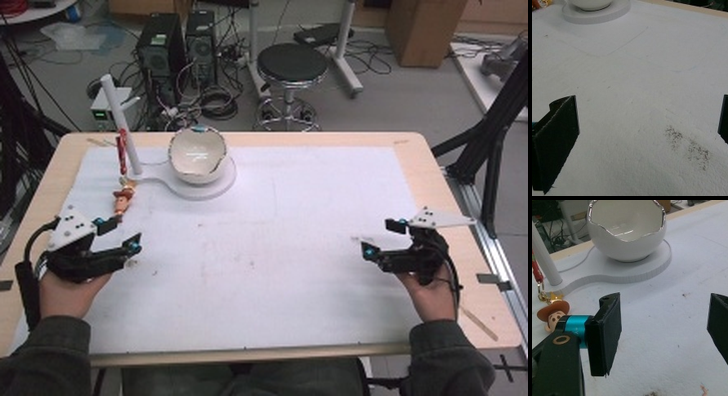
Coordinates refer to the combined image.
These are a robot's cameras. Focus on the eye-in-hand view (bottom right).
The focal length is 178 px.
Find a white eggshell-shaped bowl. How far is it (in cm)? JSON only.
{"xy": [625, 228], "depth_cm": 35.1}
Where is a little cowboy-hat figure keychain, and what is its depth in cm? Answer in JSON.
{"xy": [553, 313], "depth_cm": 23.0}
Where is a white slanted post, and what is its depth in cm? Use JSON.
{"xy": [540, 249], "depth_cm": 24.7}
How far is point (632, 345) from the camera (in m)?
0.216
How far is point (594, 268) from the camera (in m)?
0.317
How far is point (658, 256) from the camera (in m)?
0.331
